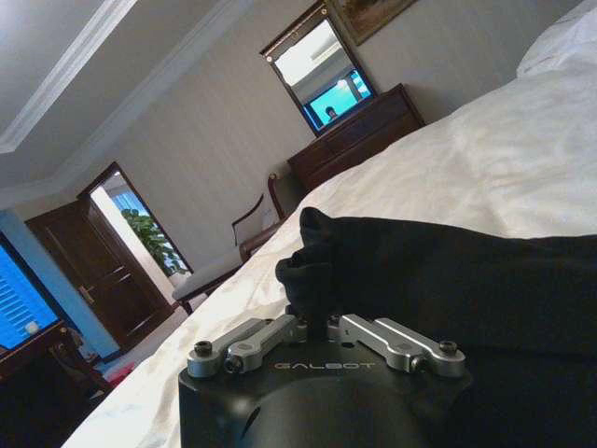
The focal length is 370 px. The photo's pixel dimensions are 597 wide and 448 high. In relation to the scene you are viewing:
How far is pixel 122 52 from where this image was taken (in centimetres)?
324.3

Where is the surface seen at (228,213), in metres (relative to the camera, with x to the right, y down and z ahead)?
(-0.768, -0.161, 4.291)

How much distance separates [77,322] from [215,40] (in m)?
3.713

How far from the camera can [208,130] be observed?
4.010 meters

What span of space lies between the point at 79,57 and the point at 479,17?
10.776ft

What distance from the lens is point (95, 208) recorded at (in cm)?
496.1

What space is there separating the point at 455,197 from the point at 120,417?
1.837 ft

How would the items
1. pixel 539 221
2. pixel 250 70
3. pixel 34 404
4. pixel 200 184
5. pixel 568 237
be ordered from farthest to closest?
pixel 200 184, pixel 250 70, pixel 34 404, pixel 539 221, pixel 568 237

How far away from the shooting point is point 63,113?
11.664 feet

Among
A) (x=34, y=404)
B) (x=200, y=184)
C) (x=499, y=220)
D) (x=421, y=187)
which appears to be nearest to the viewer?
(x=499, y=220)

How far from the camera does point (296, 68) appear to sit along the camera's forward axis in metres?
3.472

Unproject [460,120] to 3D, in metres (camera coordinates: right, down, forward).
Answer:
(0.461, -0.294, 1.007)

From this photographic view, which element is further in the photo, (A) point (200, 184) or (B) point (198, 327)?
(A) point (200, 184)

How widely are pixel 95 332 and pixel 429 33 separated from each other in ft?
16.048

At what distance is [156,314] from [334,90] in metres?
3.769

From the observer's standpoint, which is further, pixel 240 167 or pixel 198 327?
pixel 240 167

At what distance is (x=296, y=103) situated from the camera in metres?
3.557

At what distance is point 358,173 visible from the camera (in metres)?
1.314

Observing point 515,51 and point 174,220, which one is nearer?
point 515,51

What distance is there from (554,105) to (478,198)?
0.272 metres

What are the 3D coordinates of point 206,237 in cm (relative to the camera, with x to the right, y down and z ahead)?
(-107.0, 13.0, 450.0)

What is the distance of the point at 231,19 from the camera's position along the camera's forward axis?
352.8 cm

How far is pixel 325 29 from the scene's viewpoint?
10.780ft
